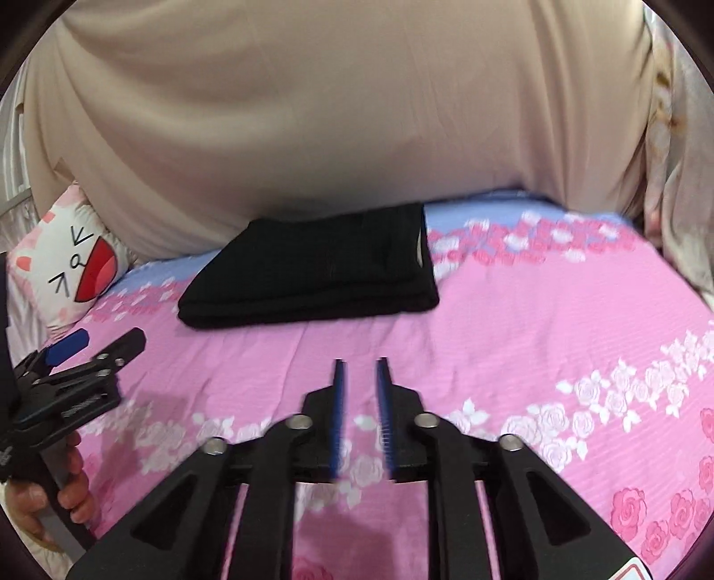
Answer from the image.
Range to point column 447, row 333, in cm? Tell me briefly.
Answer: The depth of point column 447, row 333 is 22.6 cm.
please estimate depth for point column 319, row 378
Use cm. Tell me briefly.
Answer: The z-distance from the camera to point column 319, row 378 is 21.3 cm.
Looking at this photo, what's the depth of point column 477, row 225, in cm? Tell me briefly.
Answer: The distance from the camera to point column 477, row 225 is 37.4 cm.
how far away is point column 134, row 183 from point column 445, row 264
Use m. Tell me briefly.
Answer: The straight-line distance between point column 445, row 264 and point column 134, row 183 is 0.609 m.
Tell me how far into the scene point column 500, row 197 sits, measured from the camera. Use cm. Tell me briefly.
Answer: Point column 500, row 197 is at a depth of 42.5 cm.
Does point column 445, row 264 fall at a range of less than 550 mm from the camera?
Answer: yes
